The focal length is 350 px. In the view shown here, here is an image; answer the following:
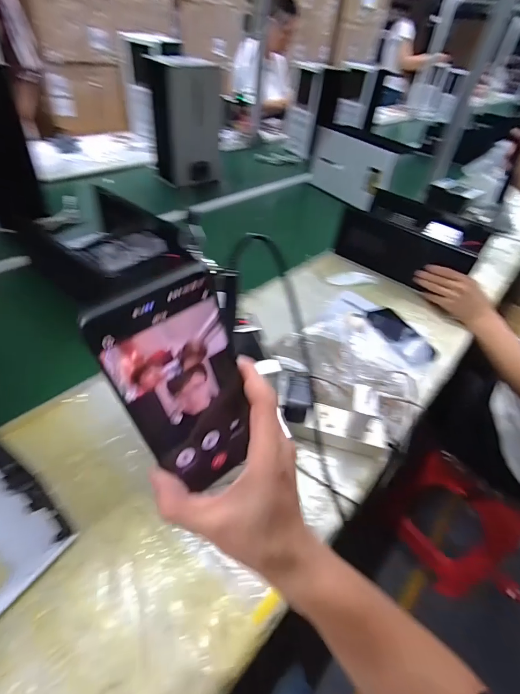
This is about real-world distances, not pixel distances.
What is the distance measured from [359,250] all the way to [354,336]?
0.32m

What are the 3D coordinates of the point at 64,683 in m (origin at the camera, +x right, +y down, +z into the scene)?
(-0.177, 0.305, 0.314)

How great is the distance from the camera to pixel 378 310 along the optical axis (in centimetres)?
79.5

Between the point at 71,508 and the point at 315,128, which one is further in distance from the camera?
the point at 315,128

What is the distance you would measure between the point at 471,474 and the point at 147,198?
4.441ft

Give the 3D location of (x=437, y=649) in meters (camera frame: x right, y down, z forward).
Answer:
(0.156, 0.266, 0.304)

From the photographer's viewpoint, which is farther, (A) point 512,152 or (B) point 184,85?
(B) point 184,85

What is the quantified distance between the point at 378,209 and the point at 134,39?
1.10 m

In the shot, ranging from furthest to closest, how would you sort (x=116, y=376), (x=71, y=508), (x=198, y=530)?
(x=71, y=508) > (x=198, y=530) > (x=116, y=376)

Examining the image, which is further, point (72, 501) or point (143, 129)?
point (143, 129)

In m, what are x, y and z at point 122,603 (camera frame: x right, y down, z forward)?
(-0.143, 0.266, 0.360)

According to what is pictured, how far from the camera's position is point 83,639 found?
33.7cm

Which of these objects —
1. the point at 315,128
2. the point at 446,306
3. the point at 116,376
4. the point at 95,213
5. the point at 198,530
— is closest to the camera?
the point at 116,376

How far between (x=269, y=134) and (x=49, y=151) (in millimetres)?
943

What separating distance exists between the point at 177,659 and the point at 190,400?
291mm

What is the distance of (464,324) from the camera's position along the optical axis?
2.476 feet

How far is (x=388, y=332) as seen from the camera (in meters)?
0.73

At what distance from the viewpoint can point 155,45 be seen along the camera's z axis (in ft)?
4.06

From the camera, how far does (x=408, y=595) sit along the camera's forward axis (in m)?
1.08

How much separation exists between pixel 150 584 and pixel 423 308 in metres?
0.75

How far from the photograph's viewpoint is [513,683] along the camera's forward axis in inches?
38.25

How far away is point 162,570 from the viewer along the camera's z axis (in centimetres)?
38.0

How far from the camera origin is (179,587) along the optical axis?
14.59 inches
